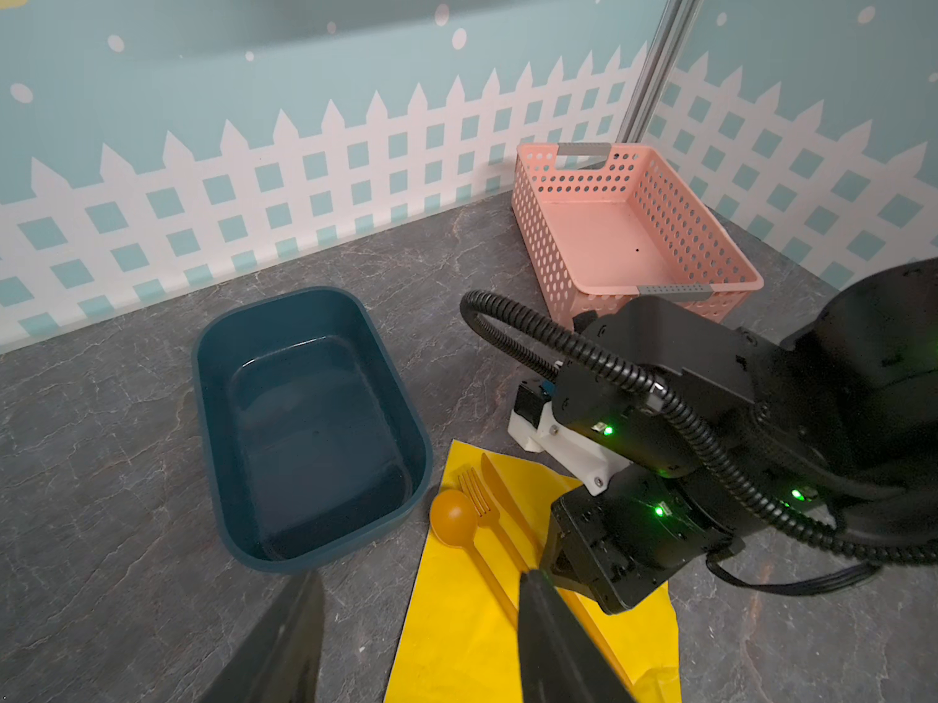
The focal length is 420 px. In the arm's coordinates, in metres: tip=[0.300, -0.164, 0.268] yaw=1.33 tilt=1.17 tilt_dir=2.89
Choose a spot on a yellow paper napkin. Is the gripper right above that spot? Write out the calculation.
Yellow paper napkin: pixel (459, 642)
Spot straight below the gripper: (407, 689)
Gap right in the picture ≈ 0.038 m
Gap up in the picture ≈ 0.026 m
Picture right, in the arm's axes = (cos(yaw), sin(yaw)) = (cos(1.33), sin(1.33)) = (0.238, 0.971)
Picture up, in the arm's axes = (-sin(yaw), cos(yaw)) = (-0.971, 0.238)
Move = gap right * picture right + gap up * picture up = 0.038 * (0.238, 0.971) + 0.026 * (-0.971, 0.238) = (-0.016, 0.043) m
New position = tip + move = (0.300, -0.164) + (-0.016, 0.043) = (0.284, -0.121) m
Distance to move = sqrt((-0.016)^2 + 0.043^2) = 0.046 m
Lined up (within 0.02 m)? 0.046 >= 0.02, so no
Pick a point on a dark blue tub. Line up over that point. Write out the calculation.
Dark blue tub: pixel (202, 385)
Spot straight below the gripper: (407, 689)
Gap right in the picture ≈ -0.181 m
Gap up in the picture ≈ 0.196 m
Picture right, in the arm's axes = (cos(yaw), sin(yaw)) = (cos(1.33), sin(1.33)) = (0.238, 0.971)
Picture up, in the arm's axes = (-sin(yaw), cos(yaw)) = (-0.971, 0.238)
Move = gap right * picture right + gap up * picture up = -0.181 * (0.238, 0.971) + 0.196 * (-0.971, 0.238) = (-0.233, -0.129) m
New position = tip + move = (0.300, -0.164) + (-0.233, -0.129) = (0.067, -0.293) m
Distance to move = sqrt((-0.233)^2 + (-0.129)^2) = 0.266 m
Already lined up (within 0.02 m)? 0.266 >= 0.02, so no
